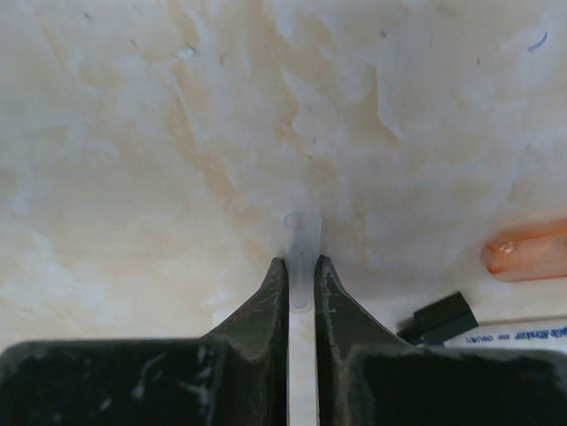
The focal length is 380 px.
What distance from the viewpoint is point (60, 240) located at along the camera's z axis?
0.478 ft

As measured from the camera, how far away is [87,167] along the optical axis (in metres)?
0.133

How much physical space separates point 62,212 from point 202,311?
0.064 metres

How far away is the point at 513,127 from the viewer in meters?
0.126

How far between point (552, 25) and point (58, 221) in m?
0.177

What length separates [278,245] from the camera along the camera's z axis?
0.484 feet

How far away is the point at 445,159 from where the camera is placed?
131mm

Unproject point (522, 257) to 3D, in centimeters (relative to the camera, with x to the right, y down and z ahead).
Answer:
(9.3, 1.7, 14.1)

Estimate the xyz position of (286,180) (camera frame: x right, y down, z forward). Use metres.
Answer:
(0.001, -0.011, 0.135)

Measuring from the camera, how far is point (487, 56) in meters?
0.115

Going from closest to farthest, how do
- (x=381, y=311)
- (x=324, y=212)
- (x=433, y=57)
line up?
1. (x=433, y=57)
2. (x=324, y=212)
3. (x=381, y=311)

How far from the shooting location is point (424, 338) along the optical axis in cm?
16.0

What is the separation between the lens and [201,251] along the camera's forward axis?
0.488 ft

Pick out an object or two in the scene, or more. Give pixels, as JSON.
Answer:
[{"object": "clear cap", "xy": [301, 232]}]

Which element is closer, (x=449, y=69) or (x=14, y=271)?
(x=449, y=69)

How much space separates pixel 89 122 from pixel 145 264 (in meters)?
0.055

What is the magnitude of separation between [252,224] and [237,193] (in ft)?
0.043

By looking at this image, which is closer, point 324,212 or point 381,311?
point 324,212
